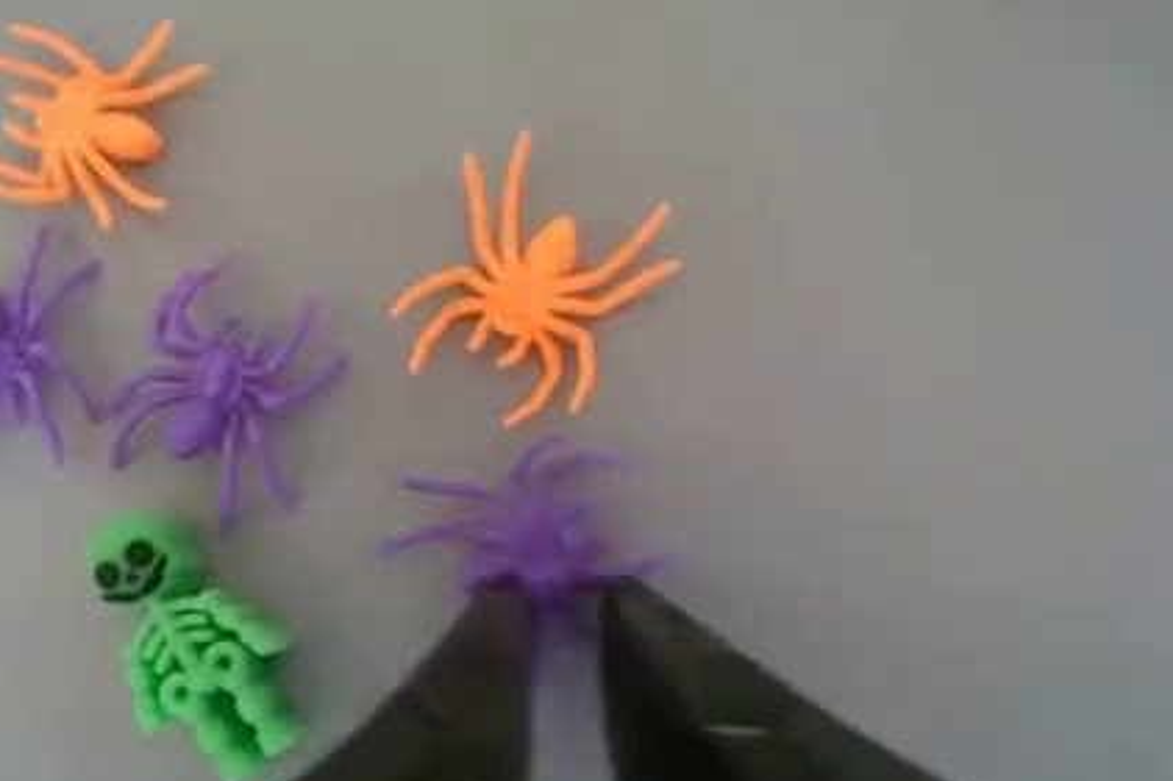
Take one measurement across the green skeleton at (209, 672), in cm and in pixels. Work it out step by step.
Actual span: about 3.7 cm
Endpoints: (160, 515), (243, 780)
Apparent span = sqrt((243 - 160)^2 + (780 - 515)^2) = 278 px
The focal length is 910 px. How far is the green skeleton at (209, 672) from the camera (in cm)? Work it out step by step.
Distance = focal length * actual span / apparent span = 910 * 3.7 / 278 = 12.1 cm
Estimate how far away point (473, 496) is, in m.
0.119
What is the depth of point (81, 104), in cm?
12.5
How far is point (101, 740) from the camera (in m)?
0.126
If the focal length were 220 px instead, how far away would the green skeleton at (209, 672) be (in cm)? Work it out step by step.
Distance = focal length * actual span / apparent span = 220 * 3.7 / 278 = 2.9 cm
